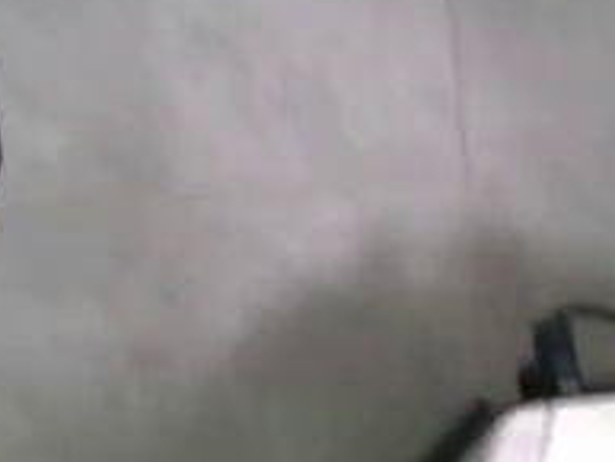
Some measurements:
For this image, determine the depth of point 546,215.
842 mm
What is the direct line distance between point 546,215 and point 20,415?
438 mm
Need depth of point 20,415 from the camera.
784 mm
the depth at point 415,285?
822 mm
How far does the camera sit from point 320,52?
846 mm
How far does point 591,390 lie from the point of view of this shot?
589 mm
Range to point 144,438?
784 mm
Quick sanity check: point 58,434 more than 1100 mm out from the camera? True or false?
false
